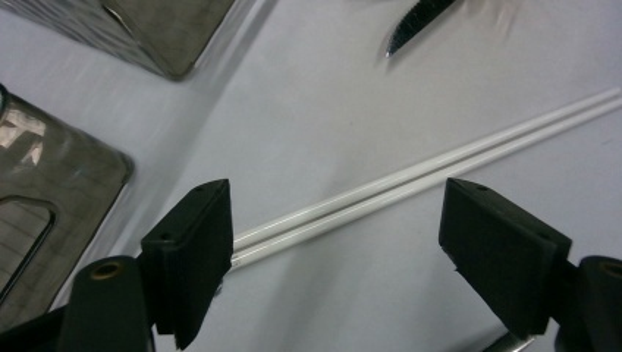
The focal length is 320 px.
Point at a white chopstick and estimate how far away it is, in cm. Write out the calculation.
Location: (461, 160)
Endpoints: (420, 165), (429, 186)
Span in pixels = √((429 - 420)² + (186 - 165)²) = 23 px
True span ≈ 1.2 cm
Distance from the camera = focal length × true span / span in pixels = 320 × 1.2 / 23 = 16.7 cm
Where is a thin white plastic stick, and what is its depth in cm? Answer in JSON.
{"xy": [379, 187], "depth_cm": 16.4}
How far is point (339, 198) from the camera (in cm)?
16.4
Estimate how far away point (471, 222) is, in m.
0.086
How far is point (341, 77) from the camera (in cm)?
18.1
